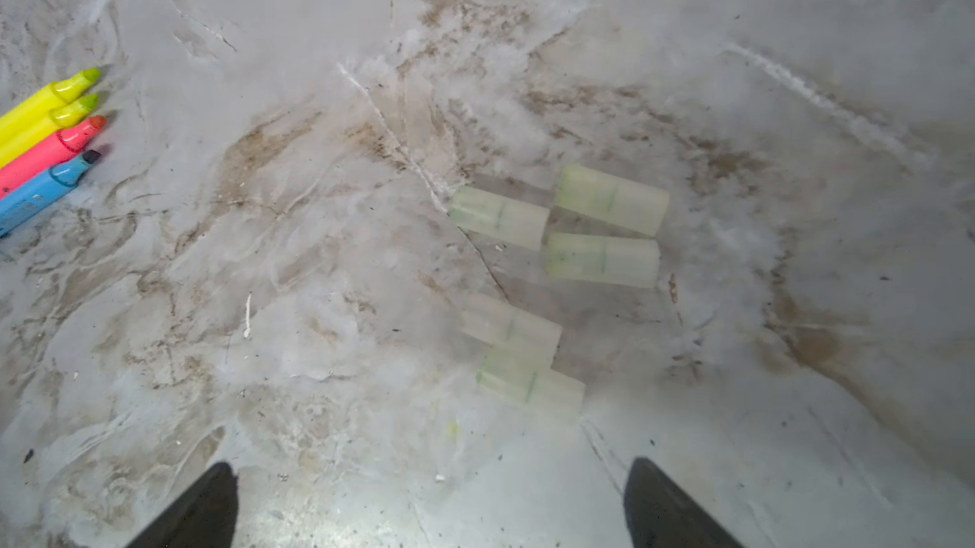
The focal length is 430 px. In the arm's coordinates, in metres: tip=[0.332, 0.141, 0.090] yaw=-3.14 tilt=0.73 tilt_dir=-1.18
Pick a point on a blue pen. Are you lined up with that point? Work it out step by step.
Blue pen: at (56, 179)
Spot straight below the gripper: (489, 417)
Error right in the image: about -0.231 m
Error up in the image: about 0.105 m
Image right, in the arm's axes = (cos(yaw), sin(yaw)) = (cos(-3.14), sin(-3.14)) = (-1.000, -0.002)
Image up, in the arm's axes = (-sin(yaw), cos(yaw)) = (0.002, -1.000)
Move = error right * image right + error up * image up = -0.231 * (-1.000, -0.002) + 0.105 * (0.002, -1.000) = (0.231, -0.105) m
Target = tip + move = (0.332, 0.141) + (0.231, -0.105) = (0.563, 0.036) m
Length of the move = sqrt(0.231^2 + (-0.105)^2) = 0.254 m
Lined up (within 0.02 m)? 0.254 >= 0.02, so no
